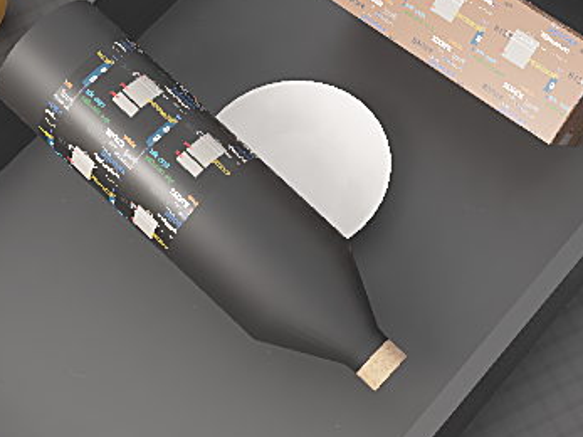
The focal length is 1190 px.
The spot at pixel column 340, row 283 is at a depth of 73.4 cm.
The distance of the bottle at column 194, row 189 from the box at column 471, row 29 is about 22.2 cm.
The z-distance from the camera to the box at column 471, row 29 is 80.2 cm.
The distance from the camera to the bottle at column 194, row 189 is 73.4 cm.
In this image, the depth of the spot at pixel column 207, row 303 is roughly 83.0 cm.
